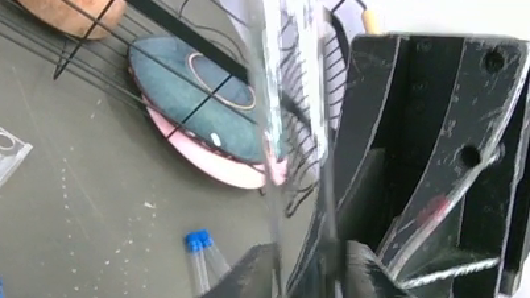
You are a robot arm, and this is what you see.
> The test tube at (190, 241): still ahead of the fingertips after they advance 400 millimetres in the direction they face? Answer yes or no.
no
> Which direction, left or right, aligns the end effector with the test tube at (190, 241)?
The test tube at (190, 241)? left.
